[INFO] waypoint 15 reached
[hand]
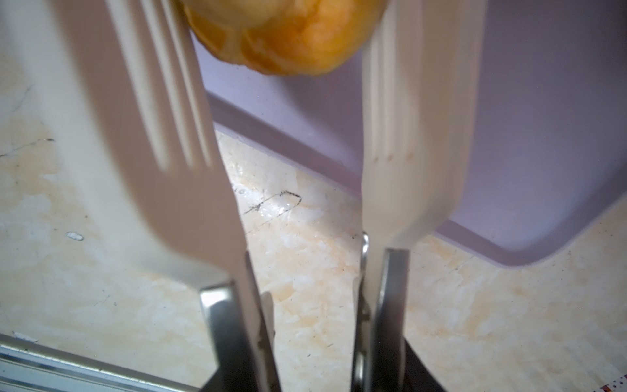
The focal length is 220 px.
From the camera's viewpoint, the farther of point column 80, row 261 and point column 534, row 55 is point column 80, row 261.
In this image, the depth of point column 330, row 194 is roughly five inches.
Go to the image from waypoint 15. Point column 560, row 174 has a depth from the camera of five inches.
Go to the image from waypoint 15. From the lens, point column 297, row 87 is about four inches away.
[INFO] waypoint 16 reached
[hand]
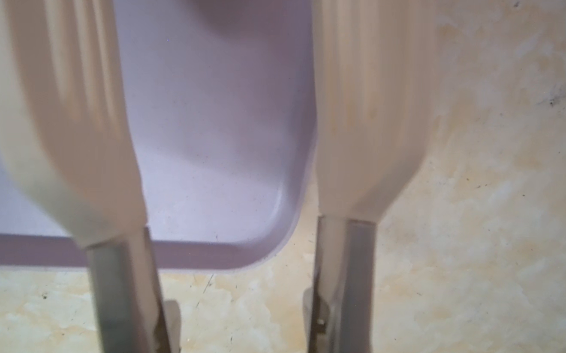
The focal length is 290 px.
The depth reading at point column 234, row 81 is five inches.
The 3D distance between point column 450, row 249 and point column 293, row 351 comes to five inches.
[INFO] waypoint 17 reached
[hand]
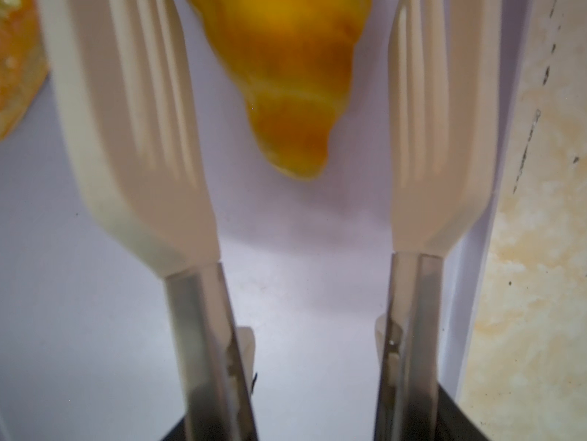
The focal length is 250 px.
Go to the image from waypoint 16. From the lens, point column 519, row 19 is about six inches away.
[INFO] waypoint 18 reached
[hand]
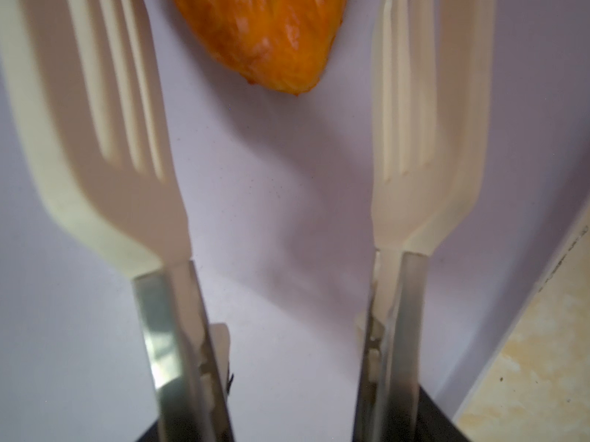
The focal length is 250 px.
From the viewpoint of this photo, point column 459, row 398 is six inches away.
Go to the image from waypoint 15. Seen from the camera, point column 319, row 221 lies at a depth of five inches.
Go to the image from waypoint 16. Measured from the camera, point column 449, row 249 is eight inches away.
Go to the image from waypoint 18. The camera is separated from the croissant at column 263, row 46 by three inches.
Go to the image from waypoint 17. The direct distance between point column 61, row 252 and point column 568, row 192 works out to eleven inches.
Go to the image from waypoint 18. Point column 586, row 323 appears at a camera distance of six inches.
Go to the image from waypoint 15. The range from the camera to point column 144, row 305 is six inches.
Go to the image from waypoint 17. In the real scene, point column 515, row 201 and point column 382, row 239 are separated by three inches, point to point.
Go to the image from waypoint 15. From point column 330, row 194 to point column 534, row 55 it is five inches.
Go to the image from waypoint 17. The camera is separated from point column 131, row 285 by five inches.
